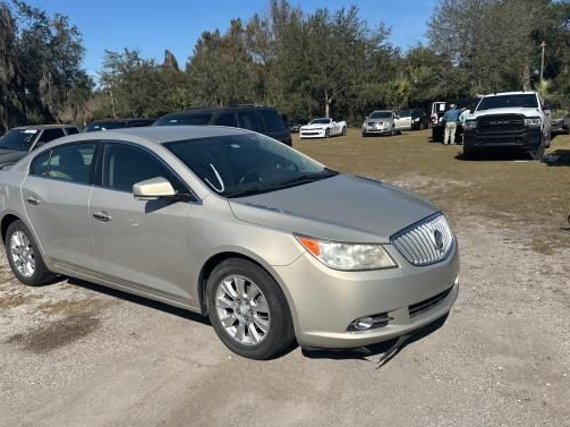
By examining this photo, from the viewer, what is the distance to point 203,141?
4546mm

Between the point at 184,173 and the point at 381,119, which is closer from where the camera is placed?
the point at 184,173

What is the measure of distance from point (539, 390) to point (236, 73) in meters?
51.2

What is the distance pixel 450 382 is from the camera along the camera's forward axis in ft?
11.2

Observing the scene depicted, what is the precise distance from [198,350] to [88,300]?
1694 millimetres

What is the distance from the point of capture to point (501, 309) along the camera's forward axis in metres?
4.50

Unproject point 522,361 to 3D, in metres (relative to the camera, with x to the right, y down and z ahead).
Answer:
(1.62, 1.01, 3.64)

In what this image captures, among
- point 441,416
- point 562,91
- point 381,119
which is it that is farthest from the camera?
point 562,91

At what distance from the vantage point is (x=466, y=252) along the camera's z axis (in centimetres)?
626

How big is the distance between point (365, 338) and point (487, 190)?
8.12m

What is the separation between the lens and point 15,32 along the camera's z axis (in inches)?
1111

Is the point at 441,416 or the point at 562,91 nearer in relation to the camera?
the point at 441,416

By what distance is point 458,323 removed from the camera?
167 inches

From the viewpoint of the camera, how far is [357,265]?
10.9ft

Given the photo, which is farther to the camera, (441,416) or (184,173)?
(184,173)

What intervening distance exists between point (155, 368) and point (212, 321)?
1.71ft

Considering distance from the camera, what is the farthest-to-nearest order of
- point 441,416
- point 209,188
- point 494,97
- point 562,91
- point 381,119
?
point 562,91
point 381,119
point 494,97
point 209,188
point 441,416

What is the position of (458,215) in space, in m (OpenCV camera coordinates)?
(2.74, 0.04, 8.43)

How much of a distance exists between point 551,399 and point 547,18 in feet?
244

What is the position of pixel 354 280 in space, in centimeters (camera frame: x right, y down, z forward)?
(42, 41, 326)

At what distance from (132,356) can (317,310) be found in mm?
1564

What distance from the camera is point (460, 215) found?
27.6 ft

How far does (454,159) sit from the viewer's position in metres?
16.9
